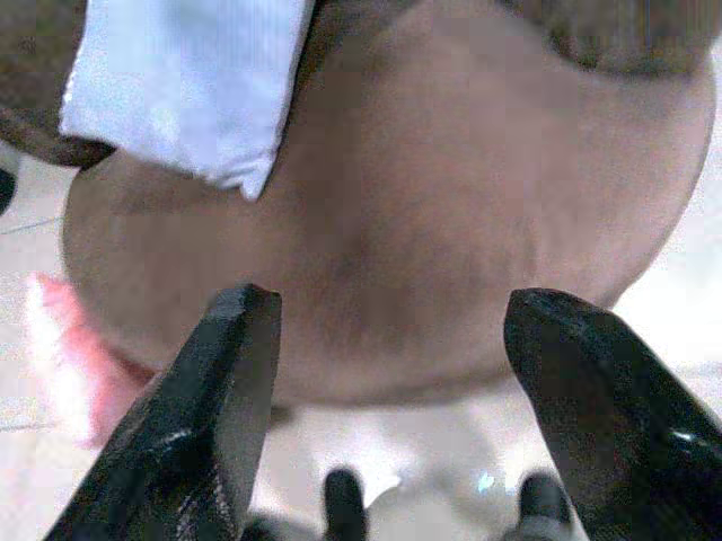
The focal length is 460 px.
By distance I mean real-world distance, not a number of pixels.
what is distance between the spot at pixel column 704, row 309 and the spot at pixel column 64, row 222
about 91.1 cm
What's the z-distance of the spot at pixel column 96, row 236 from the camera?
about 57.1 cm
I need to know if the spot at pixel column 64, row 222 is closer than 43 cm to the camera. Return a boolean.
false
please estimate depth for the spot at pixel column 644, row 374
about 6.5 cm
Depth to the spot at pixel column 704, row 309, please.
about 64.9 cm
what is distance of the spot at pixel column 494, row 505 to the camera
about 63.9 cm
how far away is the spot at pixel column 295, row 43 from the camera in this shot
about 45.8 cm
